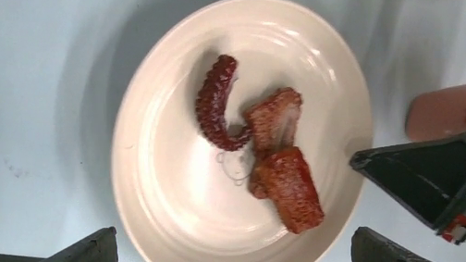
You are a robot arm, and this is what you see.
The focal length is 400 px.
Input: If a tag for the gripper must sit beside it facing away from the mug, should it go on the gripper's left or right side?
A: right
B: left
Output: B
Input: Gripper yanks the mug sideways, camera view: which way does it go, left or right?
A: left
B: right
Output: A
